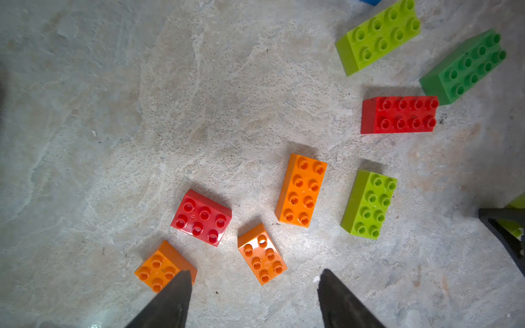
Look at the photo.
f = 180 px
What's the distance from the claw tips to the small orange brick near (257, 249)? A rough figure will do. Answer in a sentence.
The Euclidean distance from the gripper fingertips to the small orange brick near (257, 249) is 0.08 meters.
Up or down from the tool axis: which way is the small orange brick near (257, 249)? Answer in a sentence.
In the gripper's own frame, pointing straight at the small orange brick near (257, 249) requires the gripper to move down.
